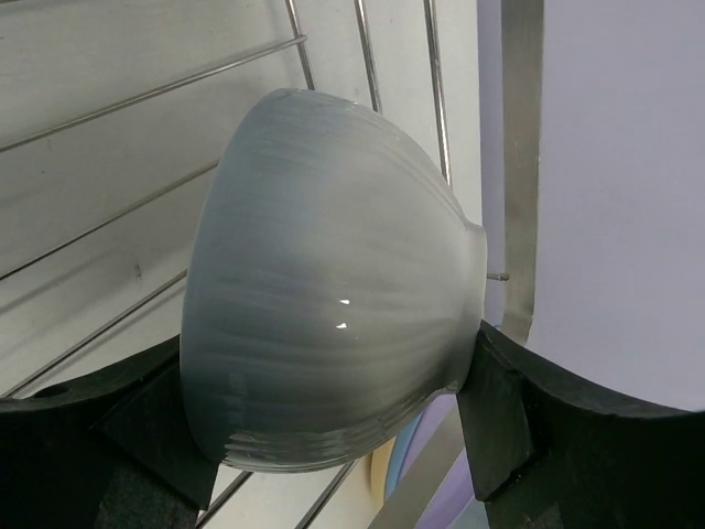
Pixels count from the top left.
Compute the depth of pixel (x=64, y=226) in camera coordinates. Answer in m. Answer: Around 0.145m.
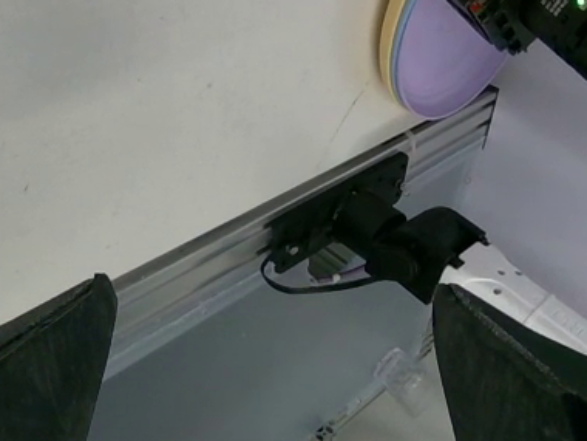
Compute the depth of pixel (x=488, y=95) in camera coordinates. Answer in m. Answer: Around 0.774m.
